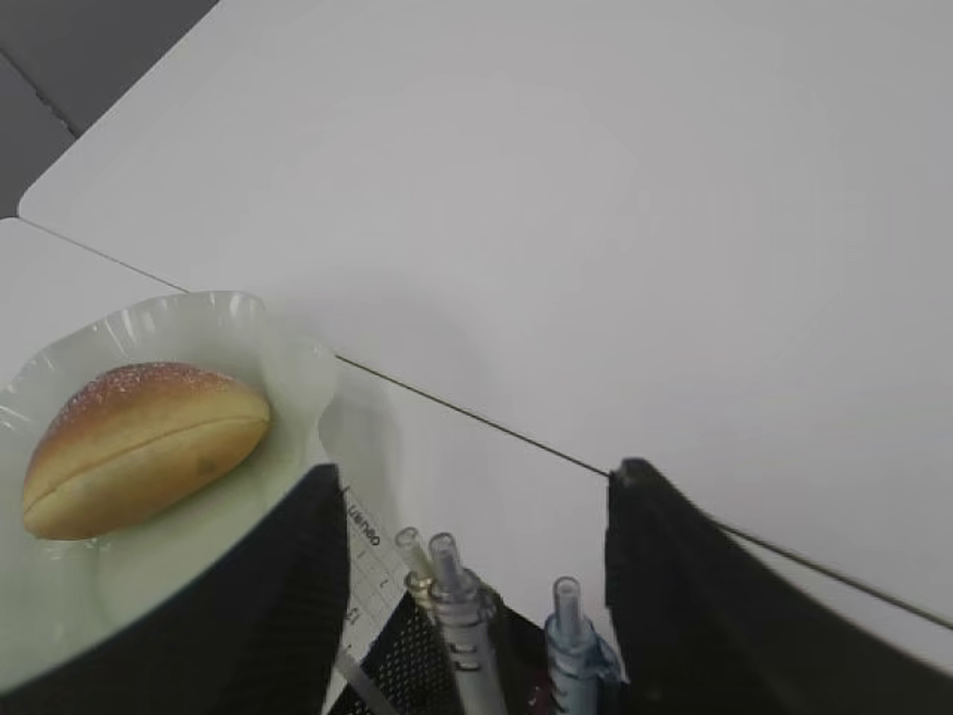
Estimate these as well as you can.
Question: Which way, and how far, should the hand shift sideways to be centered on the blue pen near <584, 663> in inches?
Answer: Approximately 0.9 in to the right.

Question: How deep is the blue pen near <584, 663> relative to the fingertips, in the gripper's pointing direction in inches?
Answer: About 0.5 in along the axis.

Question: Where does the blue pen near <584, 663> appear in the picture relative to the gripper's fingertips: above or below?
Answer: The blue pen near <584, 663> appears below the gripper's fingertips in the picture.

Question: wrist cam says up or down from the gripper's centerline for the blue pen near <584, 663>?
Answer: Go down.

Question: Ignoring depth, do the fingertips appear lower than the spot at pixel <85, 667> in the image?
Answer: No.

